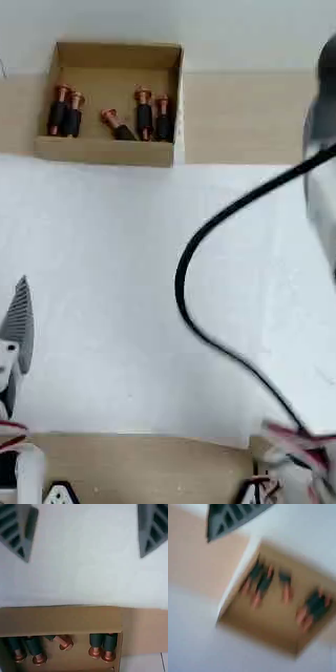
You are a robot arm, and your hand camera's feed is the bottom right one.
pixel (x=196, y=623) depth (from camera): 18.7 inches.
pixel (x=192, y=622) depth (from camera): 18.7 inches.
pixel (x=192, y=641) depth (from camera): 17.2 inches.
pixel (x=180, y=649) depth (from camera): 16.4 inches.
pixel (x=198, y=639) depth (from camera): 17.4 inches.
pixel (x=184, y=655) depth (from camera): 16.1 inches.
